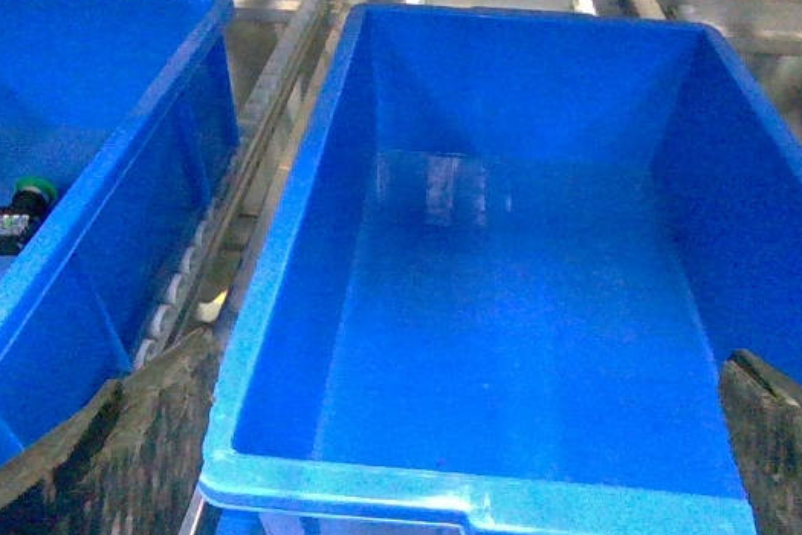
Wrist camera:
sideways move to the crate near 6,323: 21.4 centimeters to the left
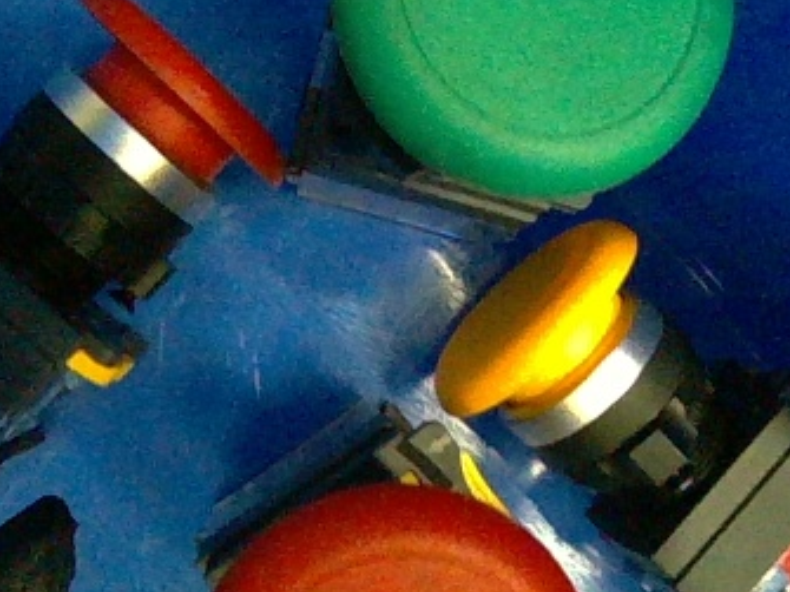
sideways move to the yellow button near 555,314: 1.5 centimeters to the right
